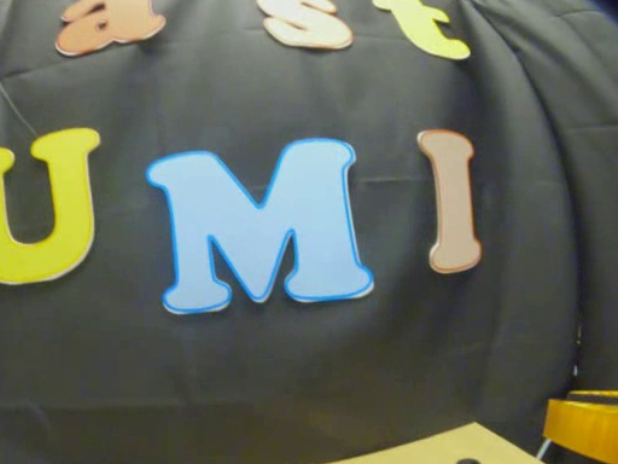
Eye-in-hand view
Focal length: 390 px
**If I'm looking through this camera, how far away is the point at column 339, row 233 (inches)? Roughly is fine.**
26 in

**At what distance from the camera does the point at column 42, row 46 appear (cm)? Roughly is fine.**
54 cm

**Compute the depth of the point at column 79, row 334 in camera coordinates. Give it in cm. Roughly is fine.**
51 cm

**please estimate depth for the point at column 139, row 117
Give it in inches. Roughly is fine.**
23 in

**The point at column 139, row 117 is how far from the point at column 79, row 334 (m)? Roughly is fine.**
0.43 m

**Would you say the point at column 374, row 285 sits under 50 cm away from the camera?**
no

